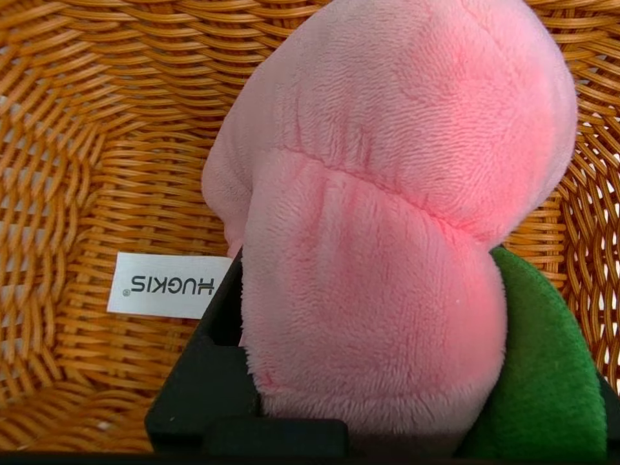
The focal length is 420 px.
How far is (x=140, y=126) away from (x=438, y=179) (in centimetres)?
18.5

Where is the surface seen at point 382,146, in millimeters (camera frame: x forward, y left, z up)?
(67, -12, 14)

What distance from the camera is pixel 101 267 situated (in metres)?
0.20

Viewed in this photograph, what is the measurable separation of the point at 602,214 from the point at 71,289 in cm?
23.9

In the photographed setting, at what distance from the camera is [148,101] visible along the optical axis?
0.20 m

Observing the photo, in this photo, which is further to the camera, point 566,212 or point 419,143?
point 566,212

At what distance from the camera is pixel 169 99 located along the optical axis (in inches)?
7.80

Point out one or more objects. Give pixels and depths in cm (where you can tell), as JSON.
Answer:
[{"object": "peach", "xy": [391, 213]}, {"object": "green leaf", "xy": [549, 368]}, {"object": "white tag", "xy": [166, 285], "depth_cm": 19.1}, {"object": "basket floor", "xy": [126, 213], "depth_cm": 20.3}]

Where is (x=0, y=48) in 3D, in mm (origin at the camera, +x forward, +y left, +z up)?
(165, 118, 70)

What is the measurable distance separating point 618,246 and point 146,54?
21.2 cm

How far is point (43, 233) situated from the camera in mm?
186

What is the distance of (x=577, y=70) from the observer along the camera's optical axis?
15.5cm

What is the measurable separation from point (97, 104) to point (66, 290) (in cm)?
8.6

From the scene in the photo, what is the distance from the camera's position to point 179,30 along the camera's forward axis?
0.542ft

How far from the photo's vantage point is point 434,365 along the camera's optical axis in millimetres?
61

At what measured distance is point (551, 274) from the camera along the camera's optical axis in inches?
7.52

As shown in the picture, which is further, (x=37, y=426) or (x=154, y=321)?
(x=154, y=321)

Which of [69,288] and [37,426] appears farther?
[69,288]
